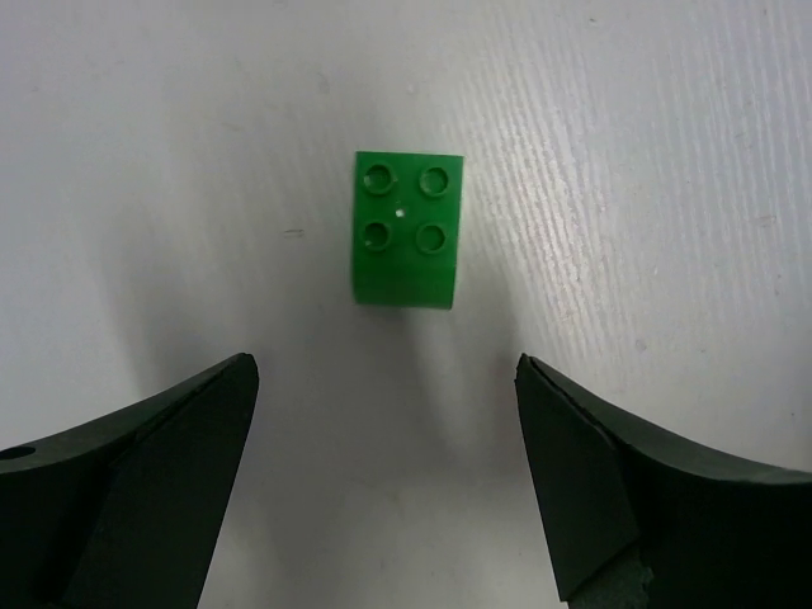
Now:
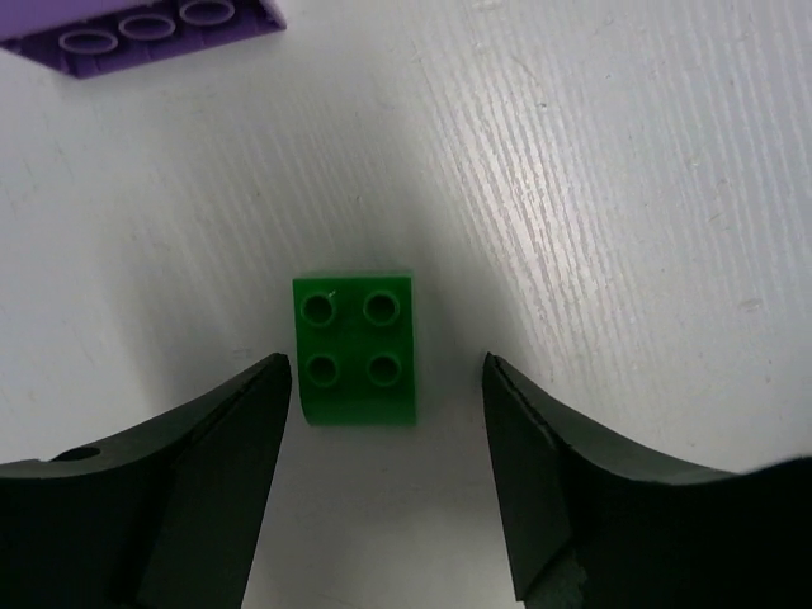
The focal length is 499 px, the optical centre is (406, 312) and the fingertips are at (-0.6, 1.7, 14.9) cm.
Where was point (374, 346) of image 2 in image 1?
[426, 215]
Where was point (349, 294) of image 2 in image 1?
[407, 167]
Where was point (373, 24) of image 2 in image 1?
out of view
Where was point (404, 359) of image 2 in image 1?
[450, 231]
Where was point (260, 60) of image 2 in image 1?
out of view
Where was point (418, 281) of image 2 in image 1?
[467, 169]
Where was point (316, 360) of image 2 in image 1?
[371, 226]
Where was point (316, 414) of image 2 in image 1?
[365, 280]
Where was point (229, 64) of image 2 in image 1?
out of view
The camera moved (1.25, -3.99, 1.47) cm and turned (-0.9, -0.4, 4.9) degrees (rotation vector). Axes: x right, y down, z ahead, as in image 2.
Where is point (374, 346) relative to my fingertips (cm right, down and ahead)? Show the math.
Match in image 1: (426, 215)
Lens distortion: small
Without the rotation = (426, 215) rotated by (0.9, 0.4, -4.9) degrees = (421, 205)
Shift in y = 205 - 346 = -141 px
Pixels from centre = 205 - 312 = -107 px
Depth = (focal length × move down - pixels from centre × move ahead) / shift = (499 × (-3.99) - (-107) × 1.47) / (-141) = (-1991.01 - (-157.29)) / (-141) = -1833.72 / (-141) = 13.0 cm
Right of the camera = (x - centre x) × depth / focal length = (374 - 406) × 13.0 / 499 = -0.8 cm
Down from the camera = (y - centre y) × depth / focal length = (346 - 312) × 13.0 / 499 = 0.9 cm
From the fingertips = (right, down, depth) - fingertips = (-0.8, 0.9, 13.0) - (-0.6, 1.7, 14.9) = (-0.2, -0.8, -1.9) cm
Is that point where the fingertips would close? no
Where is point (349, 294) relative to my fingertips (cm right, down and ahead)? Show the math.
Match in image 1: (407, 167)
Lens distortion: small
Without the rotation = (407, 167) rotated by (0.9, 0.4, -4.9) degrees = (398, 159)
Shift in y = 159 - 294 = -135 px
Pixels from centre = 159 - 312 = -153 px
Depth = (focal length × move down - pixels from centre × move ahead) / shift = (499 × (-3.99) - (-153) × 1.47) / (-135) = (-1991.01 - (-224.91)) / (-135) = -1766.1 / (-135) = 13.1 cm
Right of the camera = (x - centre x) × depth / focal length = (349 - 406) × 13.1 / 499 = -1.5 cm
Down from the camera = (y - centre y) × depth / focal length = (294 - 312) × 13.1 / 499 = -0.5 cm
From the fingertips = (right, down, depth) - fingertips = (-1.5, -0.5, 13.1) - (-0.6, 1.7, 14.9) = (-0.9, -2.2, -1.8) cm
Is that point where the fingertips would close? no
